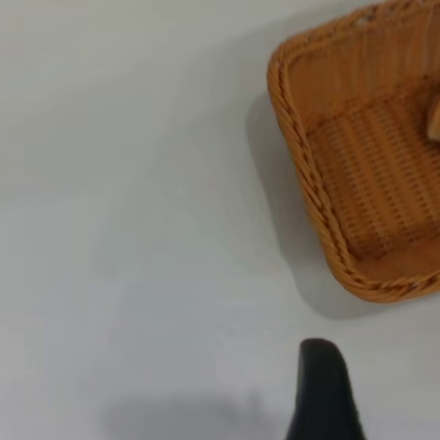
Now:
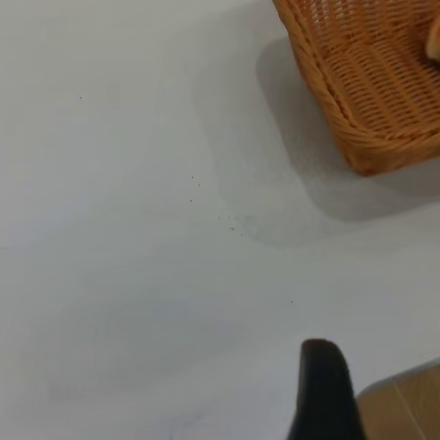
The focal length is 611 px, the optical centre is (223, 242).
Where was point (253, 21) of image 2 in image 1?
[247, 61]
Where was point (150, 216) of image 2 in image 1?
[130, 324]
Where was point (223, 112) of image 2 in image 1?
[211, 188]
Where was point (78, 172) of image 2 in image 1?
[49, 265]
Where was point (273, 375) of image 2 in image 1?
out of view
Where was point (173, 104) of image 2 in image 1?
[155, 176]
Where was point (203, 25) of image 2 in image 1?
[189, 64]
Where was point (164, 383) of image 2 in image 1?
out of view
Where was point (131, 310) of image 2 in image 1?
out of view
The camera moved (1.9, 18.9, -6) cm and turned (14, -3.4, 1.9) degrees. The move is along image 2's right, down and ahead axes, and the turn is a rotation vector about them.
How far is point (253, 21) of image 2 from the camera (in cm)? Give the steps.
Same point in image 1: (247, 61)
Lens distortion: small
Corrected for the turn = (247, 61) rotated by (-14, 3.4, -1.9) degrees = (279, 214)
Parallax in y = 214 - 21 = 193 px
Pixels from centre = 214 - 242 = -28 px
Depth = (focal length × move down - pixels from centre × move ahead) / parallax = (611 × 18.9 - (-28) × (-6)) / 193 = (11547.9 - 168) / 193 = 11379.9 / 193 = 59.0 cm
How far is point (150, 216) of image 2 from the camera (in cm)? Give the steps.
Same point in image 1: (130, 324)
Lens distortion: small
Corrected for the turn = (130, 324) rotated by (-14, 3.4, -1.9) degrees = (168, 486)
Parallax in y = 486 - 216 = 270 px
Pixels from centre = 486 - 242 = 244 px
Depth = (focal length × move down - pixels from centre × move ahead) / parallax = (611 × 18.9 - 244 × (-6)) / 270 = (11547.9 - (-1464)) / 270 = 13011.9 / 270 = 48.2 cm
